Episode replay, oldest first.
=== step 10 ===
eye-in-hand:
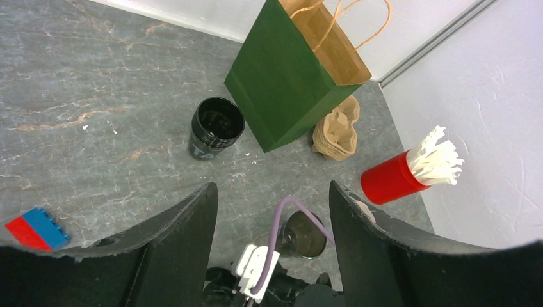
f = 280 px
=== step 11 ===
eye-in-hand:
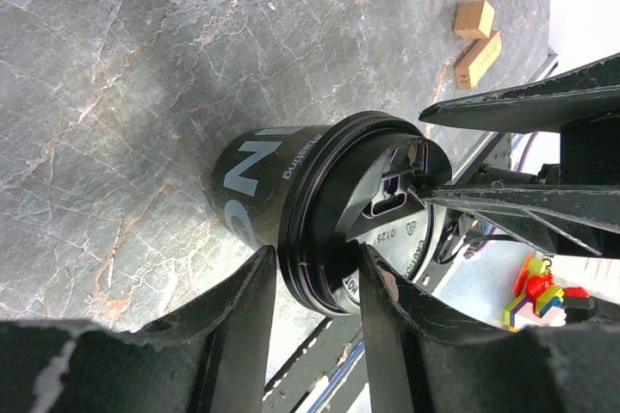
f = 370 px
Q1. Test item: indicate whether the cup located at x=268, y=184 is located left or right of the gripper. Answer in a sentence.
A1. Compared with the jaws, the cup located at x=268, y=184 is off to the left.

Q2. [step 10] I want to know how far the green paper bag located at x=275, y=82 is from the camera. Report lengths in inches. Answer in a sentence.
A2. The estimated depth of the green paper bag located at x=275, y=82 from the camera is 21.5 inches.

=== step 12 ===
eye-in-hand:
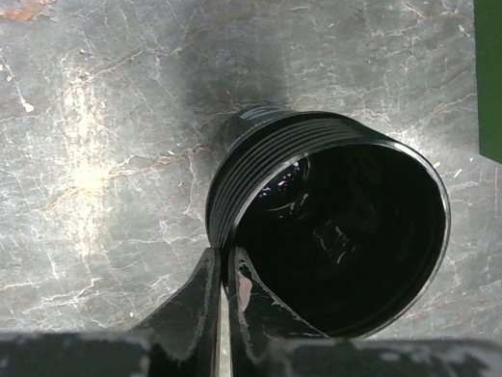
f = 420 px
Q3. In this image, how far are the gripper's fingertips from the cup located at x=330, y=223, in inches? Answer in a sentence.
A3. Distance from the claw tips to the cup located at x=330, y=223 is estimated at 3.1 inches.

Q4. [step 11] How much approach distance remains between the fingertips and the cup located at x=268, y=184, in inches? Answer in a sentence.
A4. Along where the gripper points, the separation between its tips and the cup located at x=268, y=184 is 1.0 inches.

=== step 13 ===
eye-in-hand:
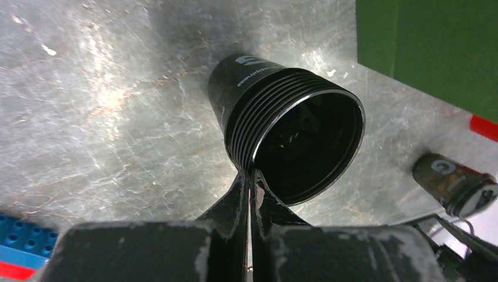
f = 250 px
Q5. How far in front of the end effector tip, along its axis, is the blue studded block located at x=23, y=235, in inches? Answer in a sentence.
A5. Depth-wise, along the approach, the blue studded block located at x=23, y=235 lies in front of the fingers by 0.3 inches.

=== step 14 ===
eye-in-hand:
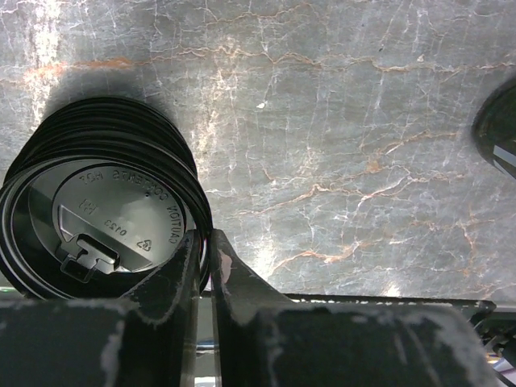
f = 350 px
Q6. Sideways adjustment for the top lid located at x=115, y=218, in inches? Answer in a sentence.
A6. Centering the tool tip on the top lid located at x=115, y=218 calls for a sideways translation of 1.6 inches left.

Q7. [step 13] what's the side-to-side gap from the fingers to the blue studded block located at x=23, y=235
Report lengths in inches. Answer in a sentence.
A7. For the fingers to line up with the blue studded block located at x=23, y=235, the hand should shift 8.8 inches left.

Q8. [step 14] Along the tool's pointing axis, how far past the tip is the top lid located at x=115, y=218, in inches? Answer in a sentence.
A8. Along the tool axis, the top lid located at x=115, y=218 sits beyond the tool tip by 0.5 inches.

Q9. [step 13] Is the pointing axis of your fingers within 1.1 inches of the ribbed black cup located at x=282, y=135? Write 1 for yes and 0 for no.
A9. 0

